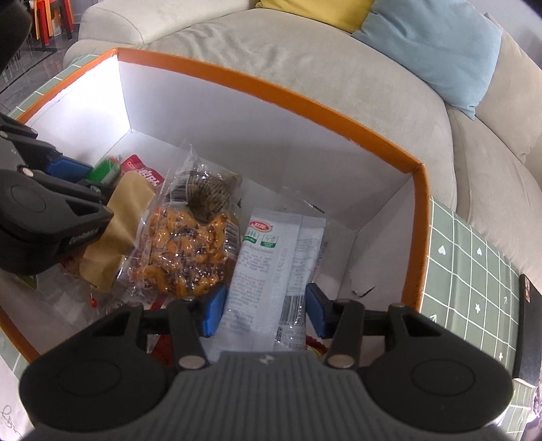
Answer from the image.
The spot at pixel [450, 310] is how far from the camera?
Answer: 0.239 m.
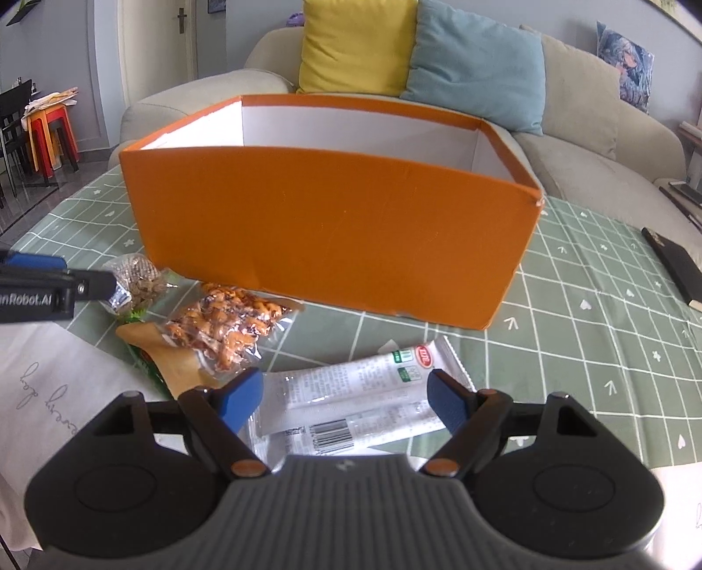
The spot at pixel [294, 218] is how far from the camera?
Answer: 0.200 m.
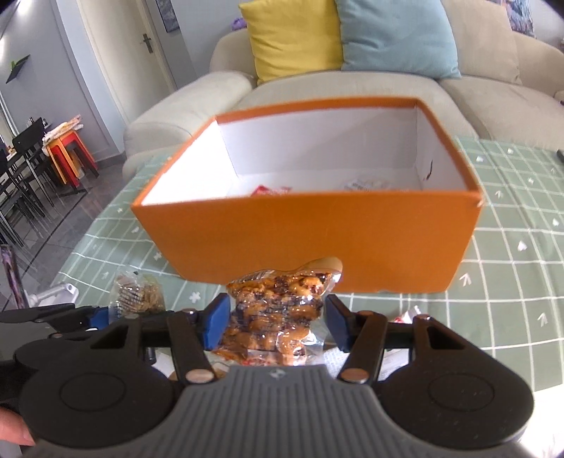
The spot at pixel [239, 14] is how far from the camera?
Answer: 0.993 m.
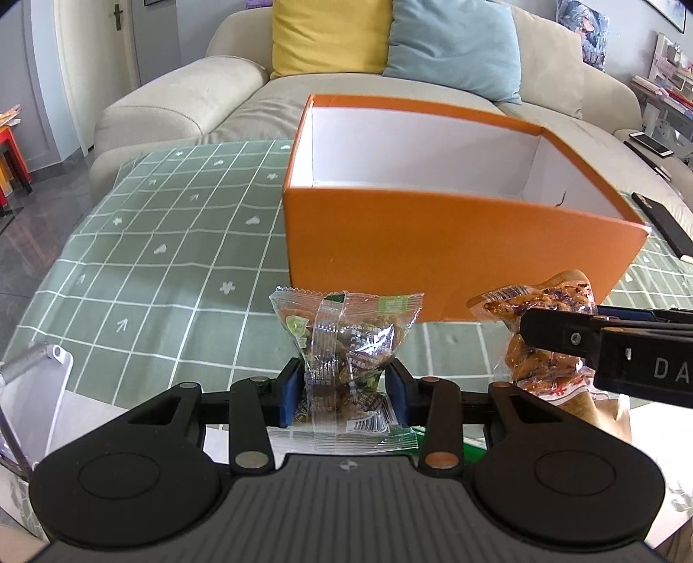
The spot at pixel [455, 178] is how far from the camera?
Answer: 0.382 m.
